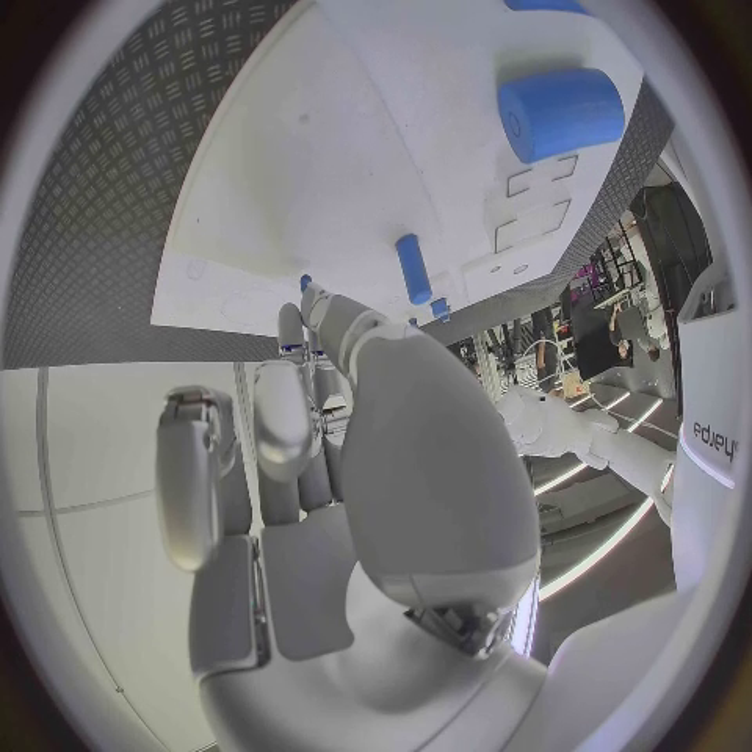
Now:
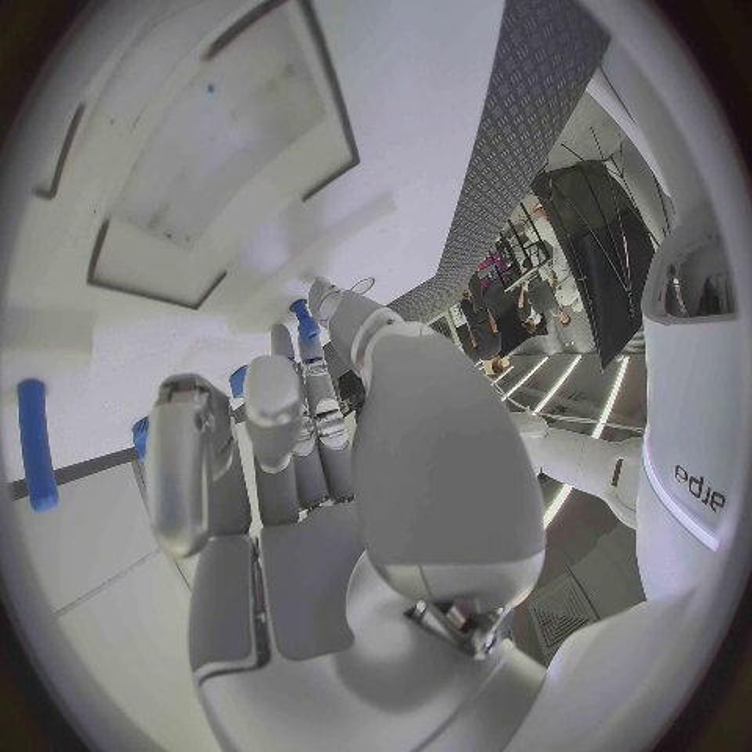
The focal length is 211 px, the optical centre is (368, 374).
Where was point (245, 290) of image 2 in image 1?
[487, 252]
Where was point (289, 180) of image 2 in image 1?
[542, 226]
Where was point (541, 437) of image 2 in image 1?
[612, 432]
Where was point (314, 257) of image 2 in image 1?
[516, 247]
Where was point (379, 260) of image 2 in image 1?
[533, 256]
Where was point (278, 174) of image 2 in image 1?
[541, 224]
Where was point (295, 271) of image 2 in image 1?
[507, 251]
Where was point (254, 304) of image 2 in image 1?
[483, 260]
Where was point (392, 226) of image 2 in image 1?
[545, 241]
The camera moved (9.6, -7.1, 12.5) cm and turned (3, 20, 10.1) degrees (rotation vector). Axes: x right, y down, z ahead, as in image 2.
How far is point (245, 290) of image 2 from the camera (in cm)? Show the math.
Same point in image 1: (487, 252)
Lens distortion: too large to triangulate
Estimated depth ≈ 9.2 cm
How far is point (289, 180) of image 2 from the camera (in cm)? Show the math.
Same point in image 1: (542, 226)
Lens distortion: too large to triangulate
Estimated depth ≈ 4.4 cm
